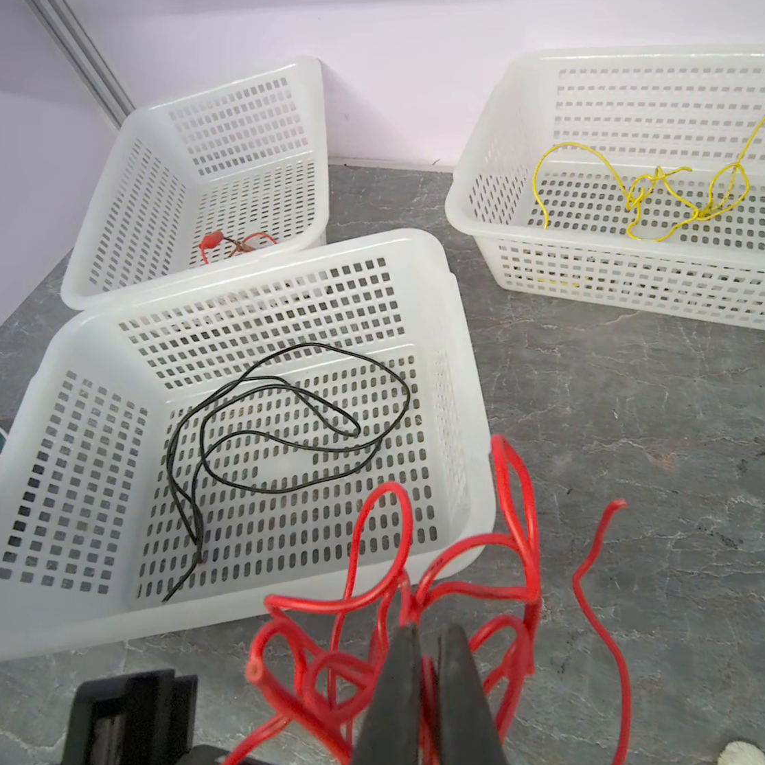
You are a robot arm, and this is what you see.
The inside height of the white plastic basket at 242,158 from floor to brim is 0.098 m.
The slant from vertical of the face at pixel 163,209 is 18°.
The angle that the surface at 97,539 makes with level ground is 76°.
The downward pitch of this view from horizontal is 53°.
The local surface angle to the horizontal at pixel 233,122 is 78°.
